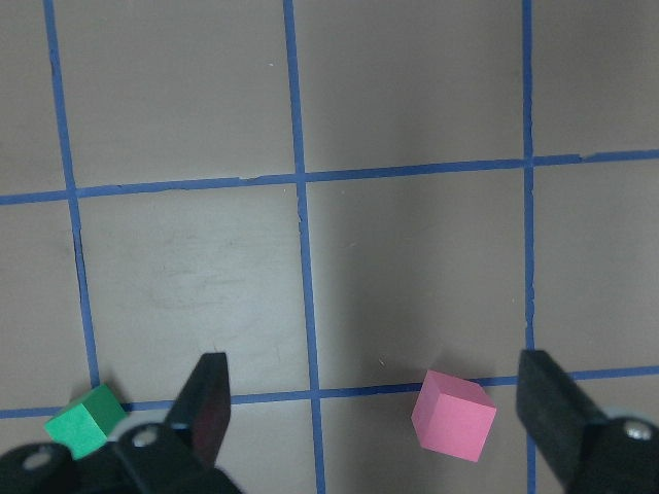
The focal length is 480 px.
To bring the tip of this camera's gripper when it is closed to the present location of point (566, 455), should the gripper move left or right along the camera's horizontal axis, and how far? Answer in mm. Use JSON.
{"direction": "right", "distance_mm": 42}

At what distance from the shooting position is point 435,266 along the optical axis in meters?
0.51

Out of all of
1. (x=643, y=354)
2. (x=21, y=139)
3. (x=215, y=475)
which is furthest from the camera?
(x=643, y=354)

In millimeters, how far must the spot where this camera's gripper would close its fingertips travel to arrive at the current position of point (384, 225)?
354

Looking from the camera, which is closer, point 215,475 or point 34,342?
point 215,475

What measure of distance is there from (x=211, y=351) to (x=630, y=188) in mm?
478

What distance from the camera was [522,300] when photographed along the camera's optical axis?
1.701 ft

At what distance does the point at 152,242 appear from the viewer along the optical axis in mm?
504

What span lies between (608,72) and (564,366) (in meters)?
0.31

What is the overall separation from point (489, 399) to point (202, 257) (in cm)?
33.1

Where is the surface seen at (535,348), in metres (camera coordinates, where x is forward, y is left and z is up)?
(0.526, -0.216, -0.113)

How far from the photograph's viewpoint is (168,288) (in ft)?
1.68

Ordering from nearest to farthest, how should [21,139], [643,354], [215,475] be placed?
[215,475] → [21,139] → [643,354]

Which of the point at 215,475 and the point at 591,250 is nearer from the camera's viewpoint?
the point at 215,475

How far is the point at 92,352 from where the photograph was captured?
0.52 metres

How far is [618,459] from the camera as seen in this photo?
89 millimetres

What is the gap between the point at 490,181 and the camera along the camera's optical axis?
0.50 meters

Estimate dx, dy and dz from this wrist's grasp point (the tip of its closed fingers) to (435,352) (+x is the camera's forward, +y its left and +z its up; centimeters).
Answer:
(36.5, -9.4, -7.8)

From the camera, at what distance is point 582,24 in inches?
19.04

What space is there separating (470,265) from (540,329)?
10.7 centimetres

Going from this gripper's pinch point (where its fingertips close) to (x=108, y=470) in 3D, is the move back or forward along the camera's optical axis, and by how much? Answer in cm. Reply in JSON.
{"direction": "back", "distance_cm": 6.5}

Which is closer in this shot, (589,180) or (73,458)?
(73,458)

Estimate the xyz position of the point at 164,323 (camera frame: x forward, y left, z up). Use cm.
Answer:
(51.5, 18.6, -8.4)

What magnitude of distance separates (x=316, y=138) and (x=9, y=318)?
0.38 m

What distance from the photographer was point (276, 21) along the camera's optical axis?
18.83 inches

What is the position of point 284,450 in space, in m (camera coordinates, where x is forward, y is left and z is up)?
(0.535, 0.059, -0.228)

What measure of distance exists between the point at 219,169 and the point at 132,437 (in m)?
0.42
